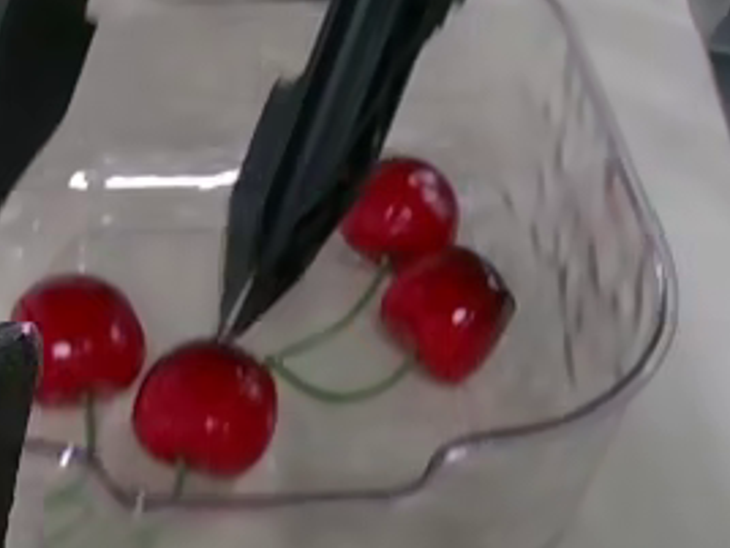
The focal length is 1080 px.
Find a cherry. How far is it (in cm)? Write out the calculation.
Position in the image: (448, 306)
Edge pixels: (406, 266), (491, 351)
Size in pixels = sqrt((491 - 406)^2 + (351 - 266)^2) = 120 px
Real size ≈ 2.9 cm
Distance = focal length * real size / size in pixels = 1080 * 2.9 / 120 = 26.1 cm
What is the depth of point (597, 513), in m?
0.237
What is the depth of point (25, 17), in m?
0.229
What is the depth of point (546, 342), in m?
0.270
